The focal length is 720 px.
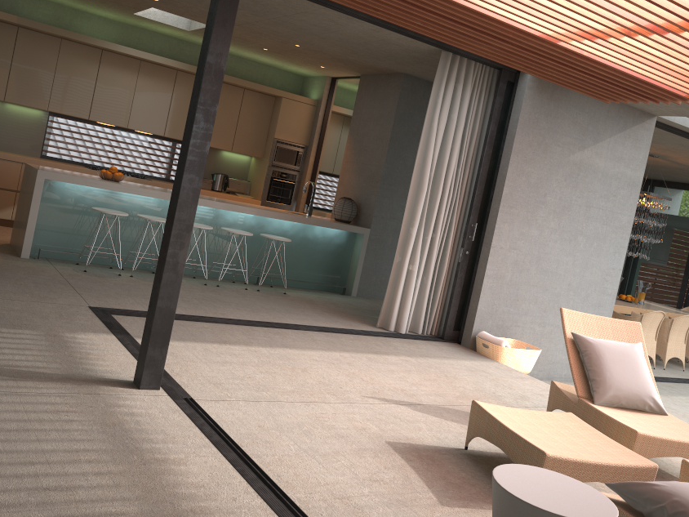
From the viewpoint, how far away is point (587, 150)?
8.04 m

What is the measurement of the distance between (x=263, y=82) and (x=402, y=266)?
15.9ft

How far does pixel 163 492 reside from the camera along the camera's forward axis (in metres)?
2.96

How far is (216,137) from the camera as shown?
34.0ft

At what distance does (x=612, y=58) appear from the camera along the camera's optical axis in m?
5.64

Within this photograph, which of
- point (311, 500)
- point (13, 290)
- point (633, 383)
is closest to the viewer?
point (311, 500)

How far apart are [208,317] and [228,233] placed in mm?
2003

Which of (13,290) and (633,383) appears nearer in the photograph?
(633,383)

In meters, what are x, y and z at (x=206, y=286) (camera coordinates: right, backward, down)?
(-1.50, -7.81, 0.30)

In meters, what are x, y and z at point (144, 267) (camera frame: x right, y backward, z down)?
(-2.23, -8.00, 0.10)

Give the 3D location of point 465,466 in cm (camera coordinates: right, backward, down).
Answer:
(67, -411, 115)

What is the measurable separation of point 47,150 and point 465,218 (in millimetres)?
5772

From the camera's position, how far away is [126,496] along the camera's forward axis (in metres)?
2.86

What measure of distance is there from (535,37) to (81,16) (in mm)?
6543

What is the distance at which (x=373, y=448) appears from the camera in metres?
4.06

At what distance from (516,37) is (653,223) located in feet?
25.4

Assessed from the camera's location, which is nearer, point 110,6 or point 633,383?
point 633,383

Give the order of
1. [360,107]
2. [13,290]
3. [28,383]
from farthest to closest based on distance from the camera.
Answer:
[360,107]
[13,290]
[28,383]

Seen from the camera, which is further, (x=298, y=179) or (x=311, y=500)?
(x=298, y=179)

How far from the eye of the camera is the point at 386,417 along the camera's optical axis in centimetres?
467

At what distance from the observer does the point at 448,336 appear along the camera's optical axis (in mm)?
7739

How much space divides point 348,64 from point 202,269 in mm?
3370

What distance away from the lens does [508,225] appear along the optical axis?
762 cm
